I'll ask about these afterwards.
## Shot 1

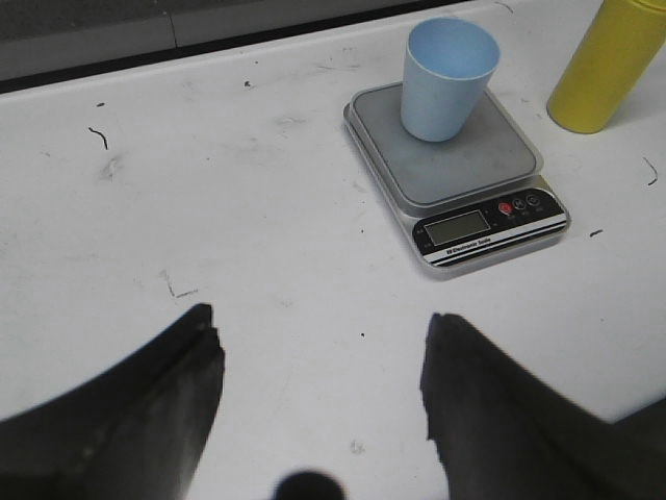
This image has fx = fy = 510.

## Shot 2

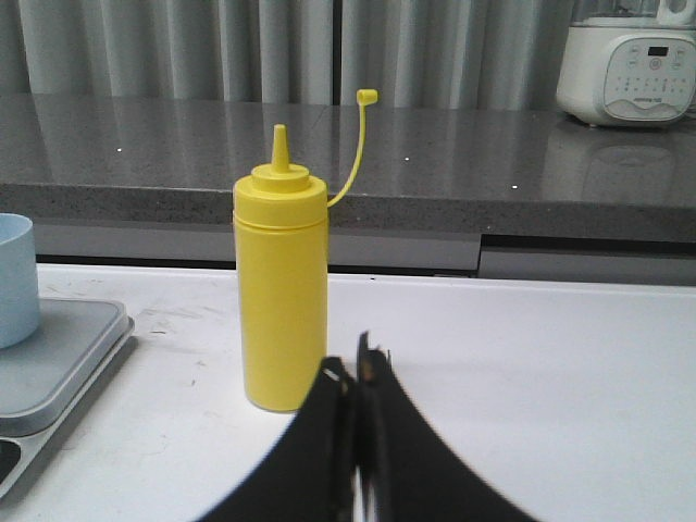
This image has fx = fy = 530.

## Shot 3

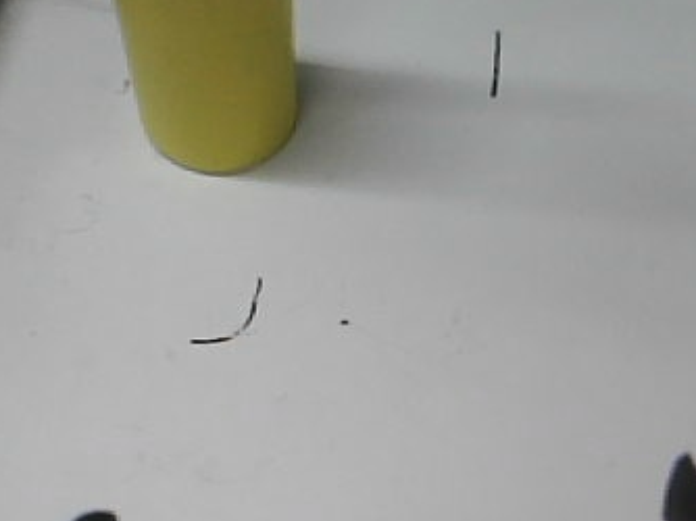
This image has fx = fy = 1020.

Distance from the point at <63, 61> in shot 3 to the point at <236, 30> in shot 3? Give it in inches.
about 4.9 inches

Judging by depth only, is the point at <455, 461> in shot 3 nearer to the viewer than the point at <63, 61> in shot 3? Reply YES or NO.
YES

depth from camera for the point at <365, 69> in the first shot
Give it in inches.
about 22.6 inches

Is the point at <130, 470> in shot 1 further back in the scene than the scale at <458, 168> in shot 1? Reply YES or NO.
NO

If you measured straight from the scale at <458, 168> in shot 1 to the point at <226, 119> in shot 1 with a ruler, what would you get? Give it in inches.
about 9.2 inches

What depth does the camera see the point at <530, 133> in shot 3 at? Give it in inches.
about 17.1 inches

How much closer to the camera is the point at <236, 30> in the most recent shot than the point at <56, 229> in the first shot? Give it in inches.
3.1 inches

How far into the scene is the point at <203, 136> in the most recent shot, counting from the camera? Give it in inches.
about 15.6 inches

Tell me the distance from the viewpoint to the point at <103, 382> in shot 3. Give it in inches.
about 14.5 inches

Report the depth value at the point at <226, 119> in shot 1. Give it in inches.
about 20.3 inches

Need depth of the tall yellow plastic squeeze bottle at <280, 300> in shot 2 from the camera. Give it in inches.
about 13.9 inches

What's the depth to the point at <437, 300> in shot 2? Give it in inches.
about 21.8 inches

